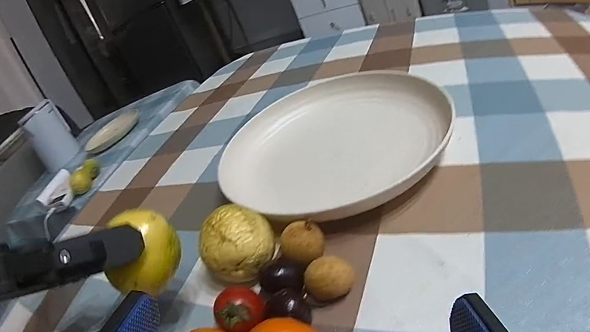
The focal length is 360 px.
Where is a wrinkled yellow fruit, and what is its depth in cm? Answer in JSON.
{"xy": [237, 242], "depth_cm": 20.7}
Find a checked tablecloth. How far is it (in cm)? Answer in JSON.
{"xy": [577, 216], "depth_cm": 17.1}
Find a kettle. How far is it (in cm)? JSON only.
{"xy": [48, 137], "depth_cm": 98.9}
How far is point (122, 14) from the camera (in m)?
2.09
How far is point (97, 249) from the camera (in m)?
0.14
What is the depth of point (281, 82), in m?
0.50
